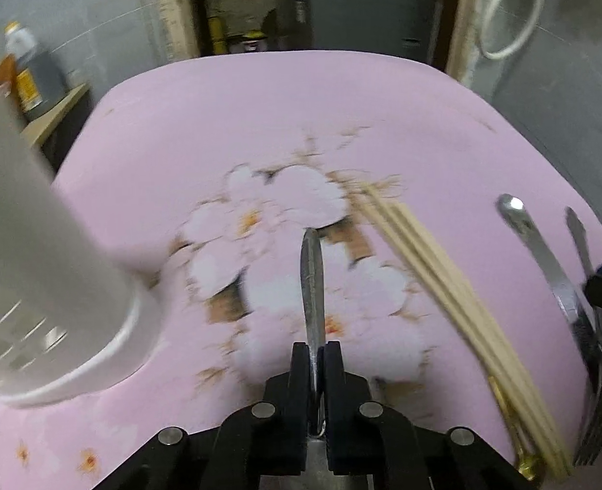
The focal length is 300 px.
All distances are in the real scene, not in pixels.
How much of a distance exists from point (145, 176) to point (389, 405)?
210mm

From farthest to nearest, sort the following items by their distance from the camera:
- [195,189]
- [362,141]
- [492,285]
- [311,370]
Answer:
[362,141]
[195,189]
[492,285]
[311,370]

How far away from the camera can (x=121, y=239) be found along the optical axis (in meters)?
0.163

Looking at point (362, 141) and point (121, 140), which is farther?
point (121, 140)

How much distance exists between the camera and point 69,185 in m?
0.202

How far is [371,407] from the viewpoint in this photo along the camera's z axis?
0.070 meters

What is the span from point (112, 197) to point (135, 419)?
15.5 cm

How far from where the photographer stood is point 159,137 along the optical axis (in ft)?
0.726

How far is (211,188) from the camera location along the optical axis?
18.0 centimetres

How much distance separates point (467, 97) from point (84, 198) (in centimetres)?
37.8

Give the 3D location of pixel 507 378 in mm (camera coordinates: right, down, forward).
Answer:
(95, 59, 102)

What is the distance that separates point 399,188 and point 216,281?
0.119 metres

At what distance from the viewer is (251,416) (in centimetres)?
6.8

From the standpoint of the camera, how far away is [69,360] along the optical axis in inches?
3.60

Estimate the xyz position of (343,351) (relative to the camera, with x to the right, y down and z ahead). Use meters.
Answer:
(0.017, 0.043, 0.116)

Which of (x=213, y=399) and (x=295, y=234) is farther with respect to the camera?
(x=295, y=234)

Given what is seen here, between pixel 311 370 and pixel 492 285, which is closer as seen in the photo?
pixel 311 370

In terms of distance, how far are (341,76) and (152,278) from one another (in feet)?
0.875

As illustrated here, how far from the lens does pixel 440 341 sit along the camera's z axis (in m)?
0.118

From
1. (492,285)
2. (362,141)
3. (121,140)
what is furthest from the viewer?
(121,140)

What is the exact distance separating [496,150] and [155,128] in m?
0.290

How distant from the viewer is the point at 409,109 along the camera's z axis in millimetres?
234

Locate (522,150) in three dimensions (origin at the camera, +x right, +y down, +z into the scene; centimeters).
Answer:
(19.5, -9.0, 20.2)
